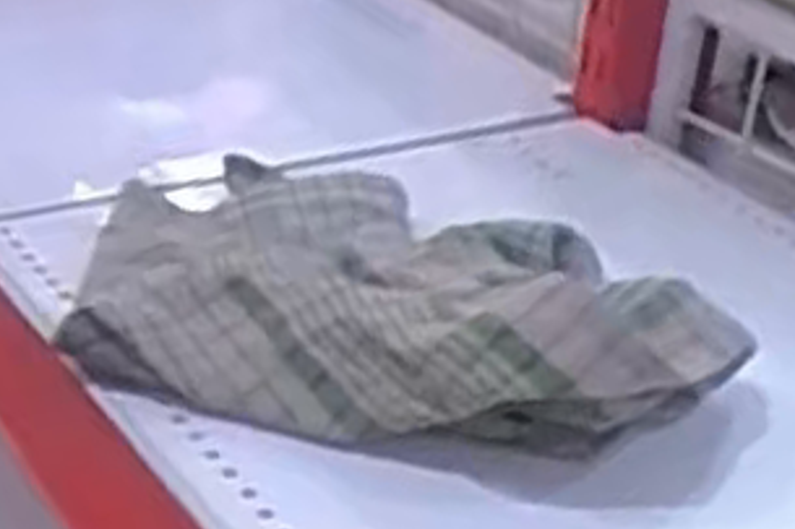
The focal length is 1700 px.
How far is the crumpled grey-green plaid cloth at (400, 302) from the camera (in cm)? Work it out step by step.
Edges: (99, 227), (714, 391)
True size ≈ 24.5 cm
Size in the image = √((714 - 99)² + (391 - 227)²) = 636 px
Depth = focal length · true size / size in the image = 1700 · 24.5 / 636 = 65.5 cm
